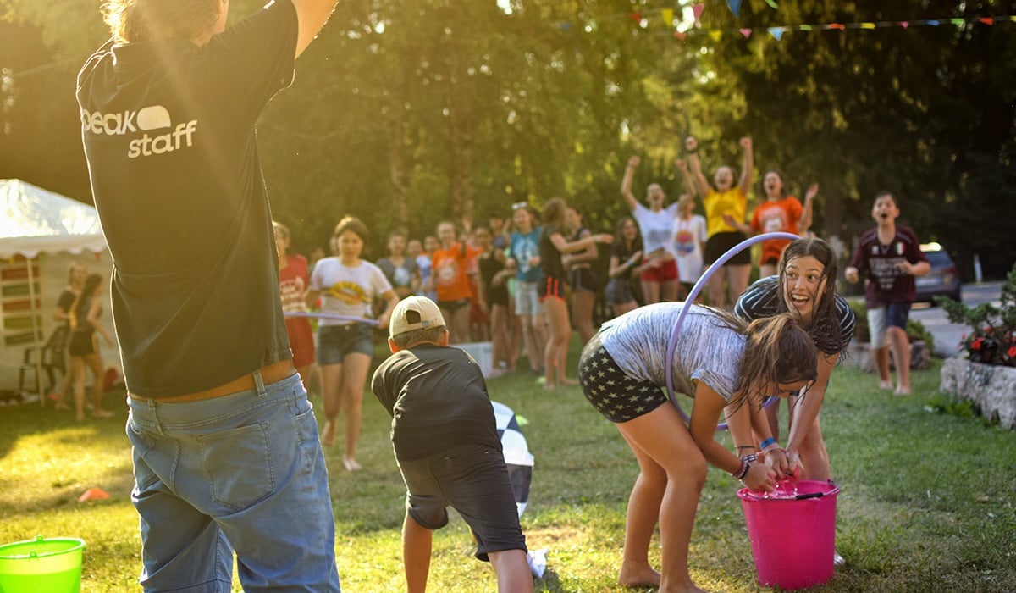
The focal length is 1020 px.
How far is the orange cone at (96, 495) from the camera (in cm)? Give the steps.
Edge pixels: (78, 498), (110, 495)
Physical size ≈ 23.5 cm
Size in pixels = √((110 − 78)² + (498 − 495)²) = 32 px
Distance = focal length × physical size ÷ size in pixels = 1020 × 23.5 ÷ 32 = 749.1 cm
